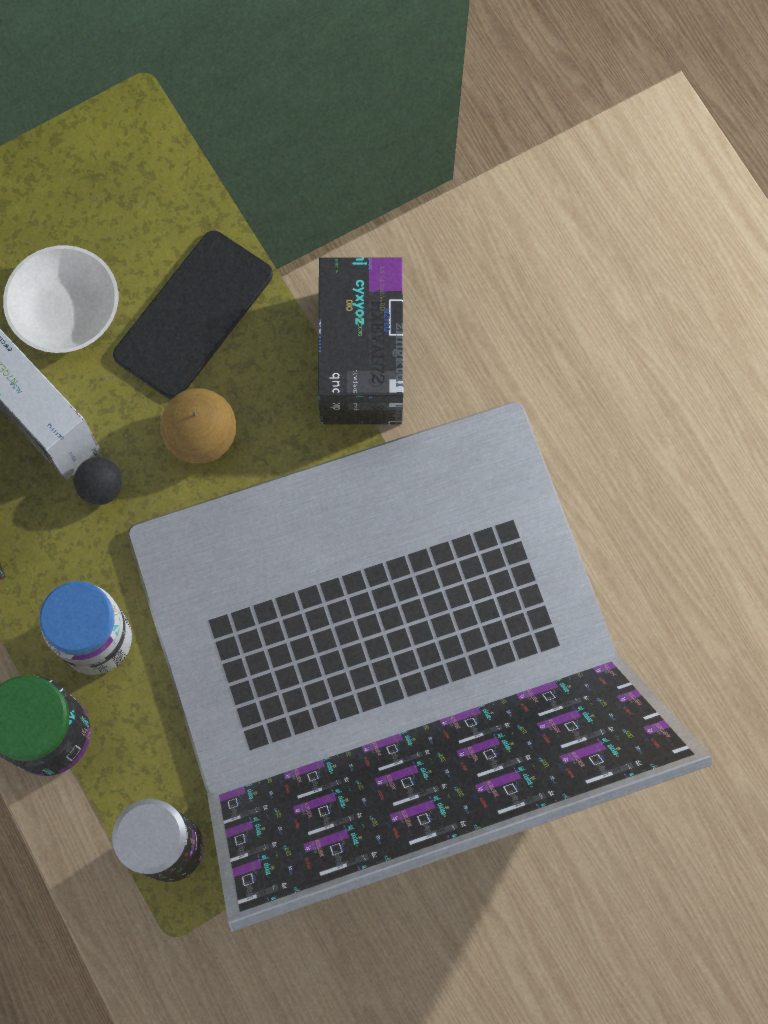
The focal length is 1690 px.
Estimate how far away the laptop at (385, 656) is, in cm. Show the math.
Actual size ≈ 34.6 cm
Edges: (186, 726), (591, 586)
Apparent size = √((591 − 186)² + (726 − 586)²) = 429 px
Distance = focal length × actual size / apparent size = 1690 × 34.6 / 429 = 136.3 cm
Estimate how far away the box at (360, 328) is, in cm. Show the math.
Actual size ≈ 13.7 cm
Edges: (360, 257), (360, 423)
Apparent size = 423 − 257 = 166 px
Distance = focal length × actual size / apparent size = 1690 × 13.7 / 166 = 139.5 cm
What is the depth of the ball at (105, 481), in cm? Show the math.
Actual size ≈ 3.9 cm
Edges: (74, 481), (122, 481)
Apparent size = 122 − 74 = 48 px
Distance = focal length × actual size / apparent size = 1690 × 3.9 / 48 = 137.3 cm
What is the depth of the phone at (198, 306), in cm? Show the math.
Actual size ≈ 14.6 cm
Edges: (141, 380), (244, 248)
Apparent size = √((244 − 141)² + (380 − 248)²) = 167 px
Distance = focal length × actual size / apparent size = 1690 × 14.6 / 167 = 147.7 cm
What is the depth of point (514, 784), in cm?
120.2
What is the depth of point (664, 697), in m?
1.369
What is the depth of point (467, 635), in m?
1.368
